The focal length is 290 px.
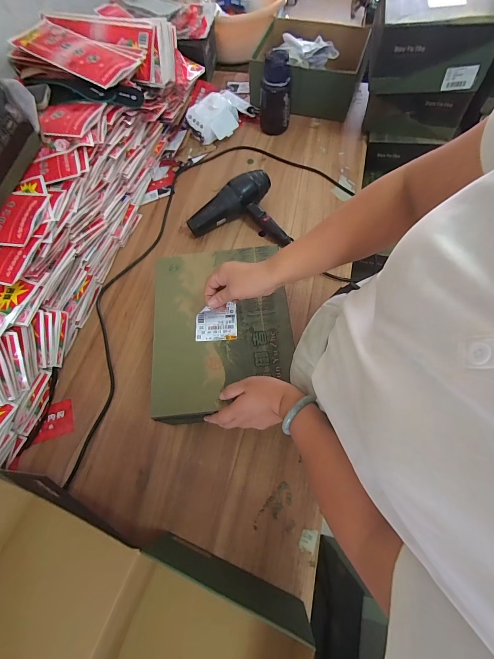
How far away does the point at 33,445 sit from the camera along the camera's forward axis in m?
0.582

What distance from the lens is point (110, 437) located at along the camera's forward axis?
0.575 meters

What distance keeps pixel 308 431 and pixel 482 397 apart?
0.790 ft

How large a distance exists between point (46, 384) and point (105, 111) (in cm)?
60.6

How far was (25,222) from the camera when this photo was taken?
0.522 meters

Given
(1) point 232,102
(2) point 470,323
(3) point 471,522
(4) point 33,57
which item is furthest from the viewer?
(1) point 232,102

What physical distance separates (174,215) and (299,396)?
2.081ft

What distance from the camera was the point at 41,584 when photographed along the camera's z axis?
497 millimetres

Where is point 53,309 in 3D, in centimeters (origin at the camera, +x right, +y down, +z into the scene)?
(-39.8, -4.2, 59.5)

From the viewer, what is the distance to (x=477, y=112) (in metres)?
0.772

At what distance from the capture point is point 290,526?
51.3 cm

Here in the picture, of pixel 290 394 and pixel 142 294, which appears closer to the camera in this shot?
pixel 290 394

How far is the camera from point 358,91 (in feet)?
3.285

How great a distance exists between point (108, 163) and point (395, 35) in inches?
27.96

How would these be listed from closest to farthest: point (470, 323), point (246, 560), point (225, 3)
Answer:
point (470, 323)
point (246, 560)
point (225, 3)

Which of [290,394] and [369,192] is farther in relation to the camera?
[290,394]

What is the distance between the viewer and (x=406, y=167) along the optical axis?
0.330 m

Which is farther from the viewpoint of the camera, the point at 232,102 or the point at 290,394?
the point at 232,102

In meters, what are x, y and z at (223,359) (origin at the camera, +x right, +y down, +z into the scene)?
(-0.041, 0.053, 0.504)

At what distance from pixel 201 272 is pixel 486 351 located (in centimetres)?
49.6

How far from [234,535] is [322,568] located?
535mm

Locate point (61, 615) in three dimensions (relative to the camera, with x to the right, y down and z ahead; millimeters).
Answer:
(-314, 484, 489)

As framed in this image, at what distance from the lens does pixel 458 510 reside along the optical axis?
14.6 centimetres
